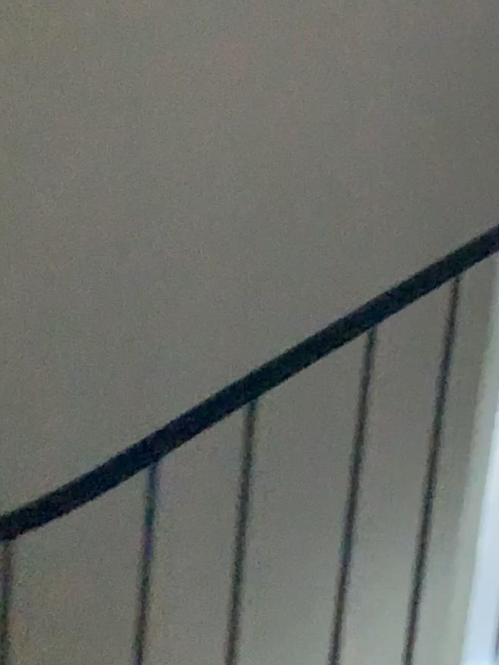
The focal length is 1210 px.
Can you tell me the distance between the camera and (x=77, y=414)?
6.14ft

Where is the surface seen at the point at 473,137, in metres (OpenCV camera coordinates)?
(0.37, -0.32, 1.99)

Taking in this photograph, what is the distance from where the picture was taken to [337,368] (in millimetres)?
1987

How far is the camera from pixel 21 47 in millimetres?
1693

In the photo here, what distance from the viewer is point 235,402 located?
1.89 metres

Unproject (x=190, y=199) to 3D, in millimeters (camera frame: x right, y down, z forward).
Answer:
(-90, -202, 1845)

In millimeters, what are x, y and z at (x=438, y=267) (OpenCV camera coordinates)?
(270, -93, 1723)

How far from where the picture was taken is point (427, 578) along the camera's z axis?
2207mm

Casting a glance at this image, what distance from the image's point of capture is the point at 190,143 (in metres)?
1.82

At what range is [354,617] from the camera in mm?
2151

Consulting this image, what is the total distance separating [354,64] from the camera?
1881 mm

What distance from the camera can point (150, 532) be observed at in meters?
1.97
